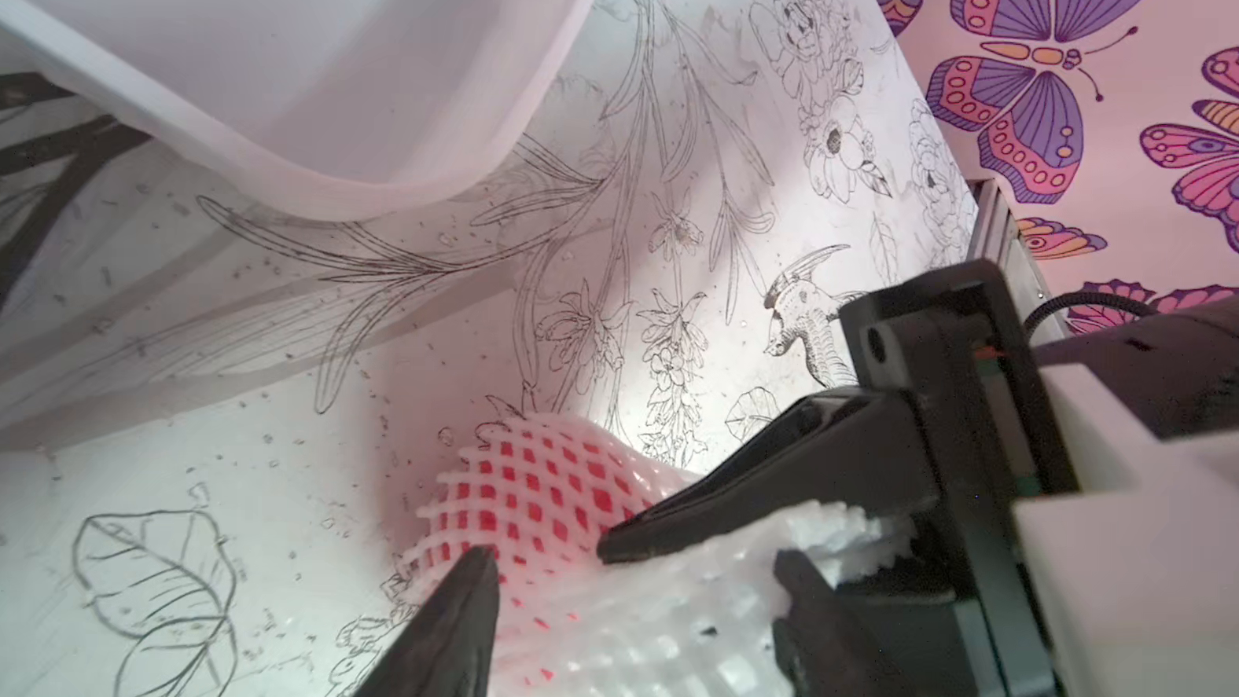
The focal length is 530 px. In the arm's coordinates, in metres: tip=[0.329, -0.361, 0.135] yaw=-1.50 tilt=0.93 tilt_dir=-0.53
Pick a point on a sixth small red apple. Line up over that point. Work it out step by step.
Sixth small red apple: at (531, 502)
Going straight down, the gripper lands at: (474, 517)
Offset right in the image: about 0.011 m
Offset up in the image: about 0.004 m
Image right, in the arm's axes = (cos(yaw), sin(yaw)) = (cos(-1.50), sin(-1.50)) = (0.071, -0.997)
Image up, in the arm's axes = (-sin(yaw), cos(yaw)) = (0.997, 0.071)
Move = offset right * image right + offset up * image up = 0.011 * (0.071, -0.997) + 0.004 * (0.997, 0.071) = (0.005, -0.011) m
Goal = tip + move = (0.329, -0.361) + (0.005, -0.011) = (0.334, -0.372) m
Distance to move = sqrt(0.005^2 + (-0.011)^2) = 0.012 m
Already lined up (within 0.02 m)? 0.012 < 0.02, so yes
